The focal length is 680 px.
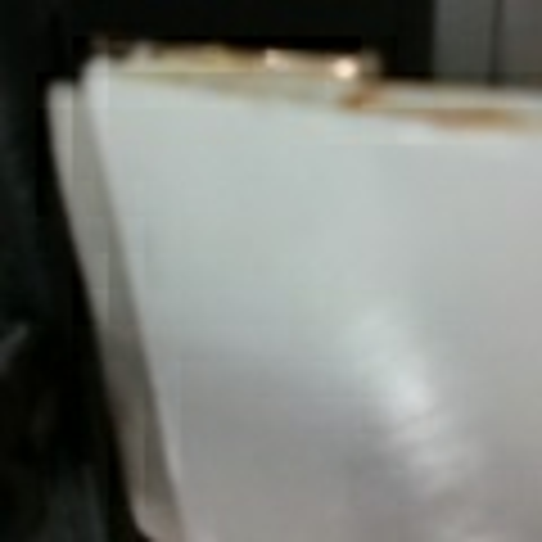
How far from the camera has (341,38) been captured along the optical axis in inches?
2.46

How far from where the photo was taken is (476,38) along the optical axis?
0.074 metres

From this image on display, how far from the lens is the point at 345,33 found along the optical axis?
0.062 m

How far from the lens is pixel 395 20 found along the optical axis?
6.5 centimetres

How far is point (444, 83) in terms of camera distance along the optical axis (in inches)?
2.87

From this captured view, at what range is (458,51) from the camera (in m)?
0.073

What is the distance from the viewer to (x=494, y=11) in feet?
0.243

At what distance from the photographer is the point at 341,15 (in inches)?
2.44
